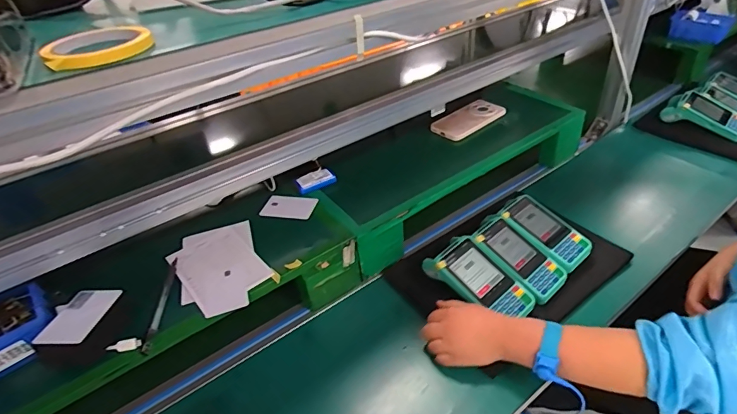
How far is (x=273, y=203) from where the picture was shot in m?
0.741

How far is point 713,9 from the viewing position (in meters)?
1.158

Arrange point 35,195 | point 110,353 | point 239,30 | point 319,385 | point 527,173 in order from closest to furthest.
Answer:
point 239,30 < point 110,353 < point 319,385 < point 35,195 < point 527,173

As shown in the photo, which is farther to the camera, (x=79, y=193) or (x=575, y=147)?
(x=575, y=147)

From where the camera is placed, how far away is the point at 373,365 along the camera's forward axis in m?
0.607

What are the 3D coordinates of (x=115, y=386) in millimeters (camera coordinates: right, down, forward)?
(-335, 240, 608)

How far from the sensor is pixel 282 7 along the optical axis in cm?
50.6

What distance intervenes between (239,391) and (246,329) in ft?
0.357

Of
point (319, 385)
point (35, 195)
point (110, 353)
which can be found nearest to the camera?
point (110, 353)

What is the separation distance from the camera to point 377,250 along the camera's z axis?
0.704 meters

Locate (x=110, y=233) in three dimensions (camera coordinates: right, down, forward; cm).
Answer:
(-32.0, 3.4, 57.1)

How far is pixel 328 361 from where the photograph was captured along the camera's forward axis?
24.36 inches

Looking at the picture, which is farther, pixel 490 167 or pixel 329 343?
pixel 490 167

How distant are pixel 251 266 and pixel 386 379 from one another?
0.244m

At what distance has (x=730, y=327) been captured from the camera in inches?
17.34

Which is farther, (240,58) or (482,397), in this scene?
(482,397)

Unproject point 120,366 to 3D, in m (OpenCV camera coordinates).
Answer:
(-0.284, 0.185, 0.524)

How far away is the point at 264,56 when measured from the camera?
1.598ft

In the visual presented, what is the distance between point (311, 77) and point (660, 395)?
2.414 ft

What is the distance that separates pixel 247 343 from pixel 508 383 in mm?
374

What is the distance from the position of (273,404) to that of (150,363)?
18.9 centimetres

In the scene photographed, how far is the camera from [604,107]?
37.89 inches

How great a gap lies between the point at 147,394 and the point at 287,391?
0.615 feet
